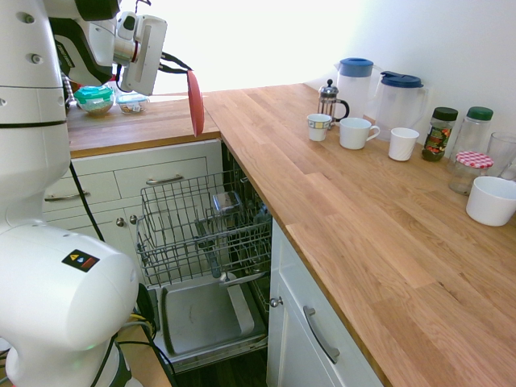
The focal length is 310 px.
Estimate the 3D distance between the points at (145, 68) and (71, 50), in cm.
28.8
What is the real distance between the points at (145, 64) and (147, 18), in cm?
10.9
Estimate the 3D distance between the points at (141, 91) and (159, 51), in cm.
11.5
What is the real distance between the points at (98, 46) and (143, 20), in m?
0.185
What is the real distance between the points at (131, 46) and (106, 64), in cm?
13.4
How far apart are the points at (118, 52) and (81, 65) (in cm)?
17.9
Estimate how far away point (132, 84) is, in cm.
82.0
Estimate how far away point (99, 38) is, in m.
0.639
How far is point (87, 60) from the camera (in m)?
0.580
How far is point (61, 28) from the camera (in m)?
0.487
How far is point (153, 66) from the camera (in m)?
0.829
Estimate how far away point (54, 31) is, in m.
0.491
